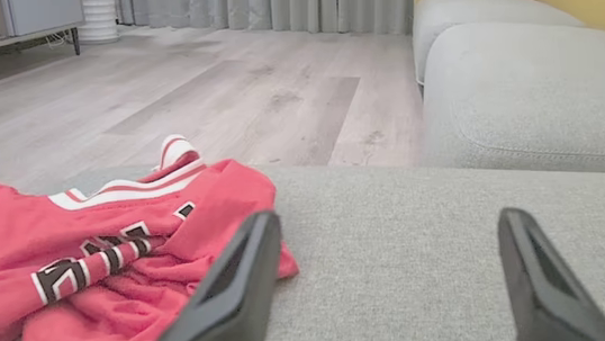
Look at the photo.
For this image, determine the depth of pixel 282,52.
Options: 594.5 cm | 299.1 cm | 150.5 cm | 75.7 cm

299.1 cm

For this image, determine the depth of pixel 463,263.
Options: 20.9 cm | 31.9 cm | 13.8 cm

31.9 cm

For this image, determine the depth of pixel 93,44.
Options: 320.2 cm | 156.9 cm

320.2 cm

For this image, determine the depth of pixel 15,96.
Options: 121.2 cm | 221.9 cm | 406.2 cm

221.9 cm

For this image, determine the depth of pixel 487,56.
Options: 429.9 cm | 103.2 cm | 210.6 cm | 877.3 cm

103.2 cm

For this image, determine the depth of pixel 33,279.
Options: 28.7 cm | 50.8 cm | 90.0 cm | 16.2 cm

28.7 cm

